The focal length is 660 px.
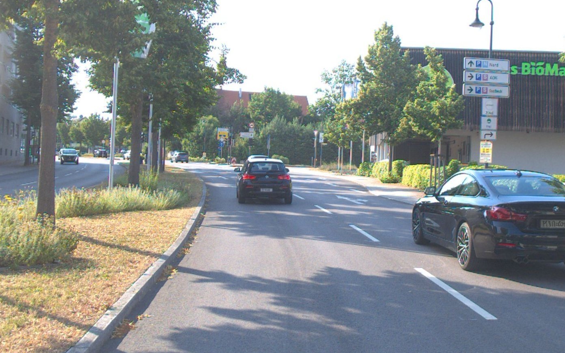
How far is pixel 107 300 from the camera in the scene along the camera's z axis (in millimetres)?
6581

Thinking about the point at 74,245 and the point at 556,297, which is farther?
the point at 74,245

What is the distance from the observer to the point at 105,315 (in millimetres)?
5976

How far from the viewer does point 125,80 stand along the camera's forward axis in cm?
1906

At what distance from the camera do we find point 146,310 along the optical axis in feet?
21.8

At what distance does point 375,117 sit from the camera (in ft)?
128

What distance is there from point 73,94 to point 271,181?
4153 centimetres

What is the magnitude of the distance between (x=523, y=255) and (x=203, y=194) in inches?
659

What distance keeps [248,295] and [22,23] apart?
530 centimetres

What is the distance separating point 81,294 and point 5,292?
799mm

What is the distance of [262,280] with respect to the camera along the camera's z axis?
8.20 m

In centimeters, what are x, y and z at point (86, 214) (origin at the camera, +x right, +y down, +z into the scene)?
(-446, 81, 1506)

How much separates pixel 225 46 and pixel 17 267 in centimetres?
1615

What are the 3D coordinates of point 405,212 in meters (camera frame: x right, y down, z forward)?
(3.59, 1.00, 19.12)

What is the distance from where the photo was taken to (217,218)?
16.4 m

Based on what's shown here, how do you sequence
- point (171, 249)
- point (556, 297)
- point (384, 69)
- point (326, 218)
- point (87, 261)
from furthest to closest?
1. point (384, 69)
2. point (326, 218)
3. point (171, 249)
4. point (87, 261)
5. point (556, 297)

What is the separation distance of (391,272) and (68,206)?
341 inches

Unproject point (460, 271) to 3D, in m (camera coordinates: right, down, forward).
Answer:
(2.51, 1.27, 9.19)

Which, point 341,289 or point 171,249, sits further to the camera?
point 171,249

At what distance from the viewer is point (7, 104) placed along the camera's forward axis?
193ft

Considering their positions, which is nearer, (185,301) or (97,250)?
(185,301)

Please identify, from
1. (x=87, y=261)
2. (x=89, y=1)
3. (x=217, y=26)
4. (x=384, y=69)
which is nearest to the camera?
(x=87, y=261)

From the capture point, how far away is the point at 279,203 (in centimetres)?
2142
